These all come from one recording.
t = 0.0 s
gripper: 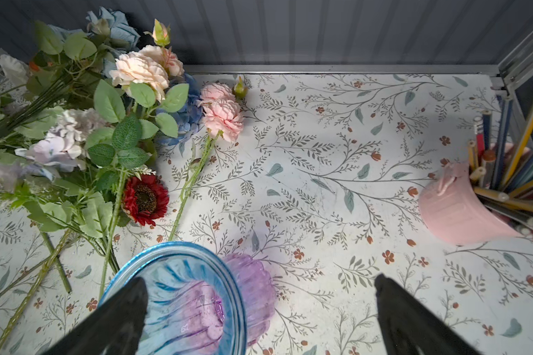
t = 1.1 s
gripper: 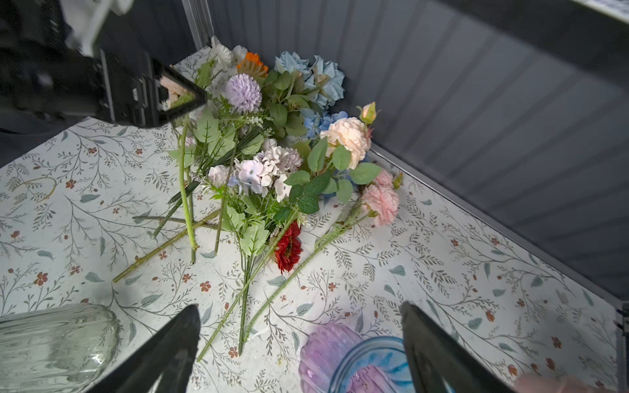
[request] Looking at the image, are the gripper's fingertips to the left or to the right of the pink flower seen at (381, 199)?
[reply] Left
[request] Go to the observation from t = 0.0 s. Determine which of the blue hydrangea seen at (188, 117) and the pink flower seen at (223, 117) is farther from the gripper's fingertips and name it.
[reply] The blue hydrangea
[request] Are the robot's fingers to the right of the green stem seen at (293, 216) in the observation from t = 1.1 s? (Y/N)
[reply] Y
